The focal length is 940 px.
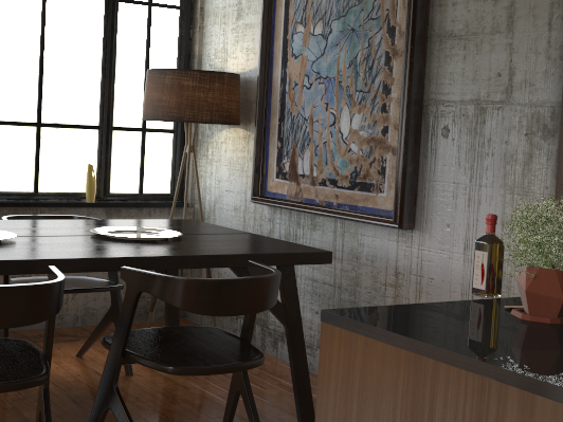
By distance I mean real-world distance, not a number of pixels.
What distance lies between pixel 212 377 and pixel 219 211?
1.73m

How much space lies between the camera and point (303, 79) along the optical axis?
6.51 meters

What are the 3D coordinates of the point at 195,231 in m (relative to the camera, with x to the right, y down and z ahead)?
(-0.53, 0.12, 5.79)

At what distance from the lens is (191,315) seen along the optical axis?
313 inches

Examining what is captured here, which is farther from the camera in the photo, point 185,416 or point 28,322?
point 185,416

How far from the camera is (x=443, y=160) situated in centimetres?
549

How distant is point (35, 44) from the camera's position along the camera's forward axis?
7.09 m

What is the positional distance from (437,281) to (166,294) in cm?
200

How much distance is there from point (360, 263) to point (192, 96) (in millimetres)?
1754

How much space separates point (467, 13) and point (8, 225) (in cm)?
292

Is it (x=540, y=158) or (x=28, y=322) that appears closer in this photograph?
(x=28, y=322)

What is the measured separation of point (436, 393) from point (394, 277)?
4064 millimetres

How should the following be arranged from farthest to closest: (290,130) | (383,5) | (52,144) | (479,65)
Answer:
(52,144), (290,130), (383,5), (479,65)

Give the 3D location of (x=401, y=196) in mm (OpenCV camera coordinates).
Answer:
(704, -89, 5600)

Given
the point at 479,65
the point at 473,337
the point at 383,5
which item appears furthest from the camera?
the point at 383,5

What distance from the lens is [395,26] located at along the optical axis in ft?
18.8

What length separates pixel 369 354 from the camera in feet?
6.41

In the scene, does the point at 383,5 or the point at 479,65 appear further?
the point at 383,5

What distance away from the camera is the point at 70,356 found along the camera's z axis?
6.48 m

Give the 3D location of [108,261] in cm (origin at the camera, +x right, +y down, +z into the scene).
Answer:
(-83, 24, 444)

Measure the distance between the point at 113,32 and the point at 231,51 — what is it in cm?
96

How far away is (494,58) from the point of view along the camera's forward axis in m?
5.17

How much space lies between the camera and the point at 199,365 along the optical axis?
425cm
